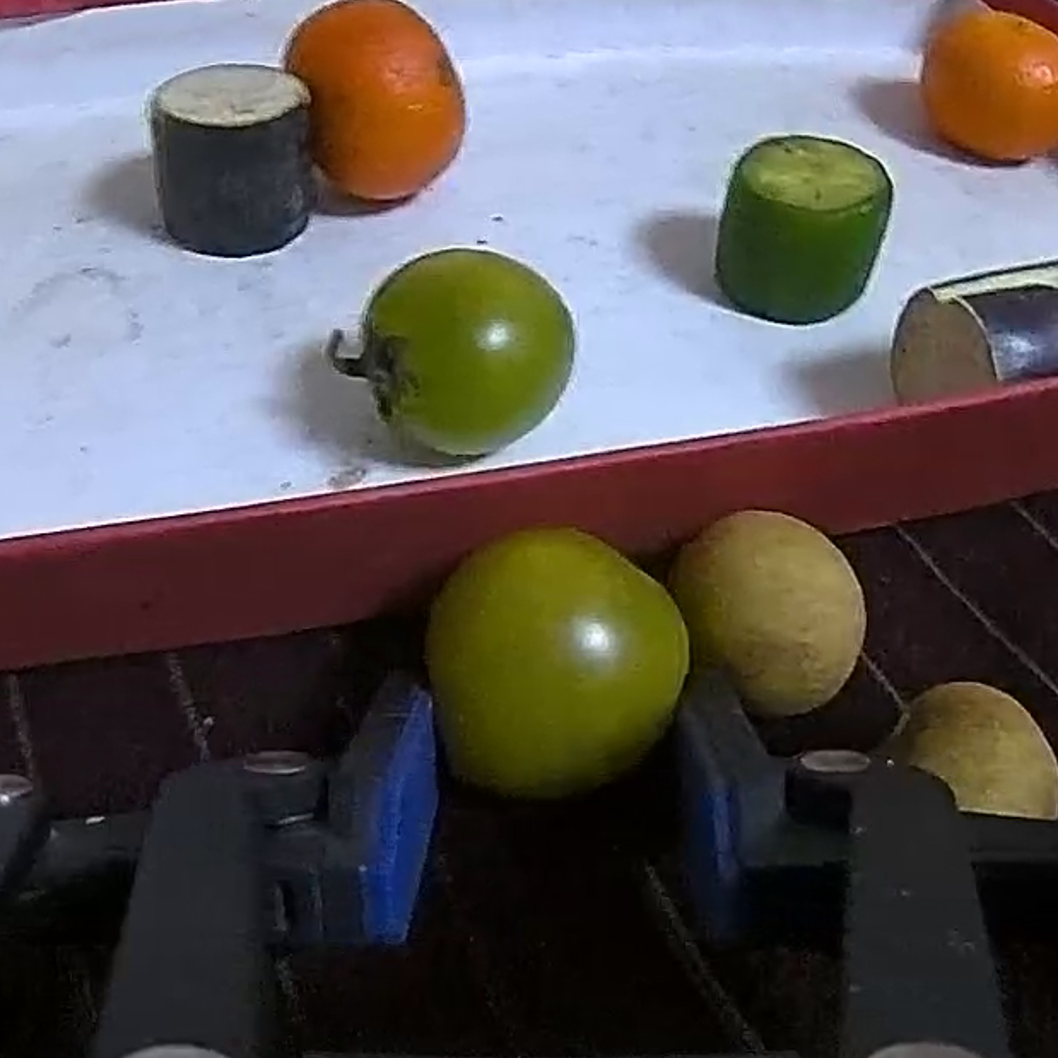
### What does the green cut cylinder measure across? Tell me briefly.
0.031 m wide.

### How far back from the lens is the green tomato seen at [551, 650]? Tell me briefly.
0.139 m.

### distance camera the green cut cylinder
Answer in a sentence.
That's 0.235 m.

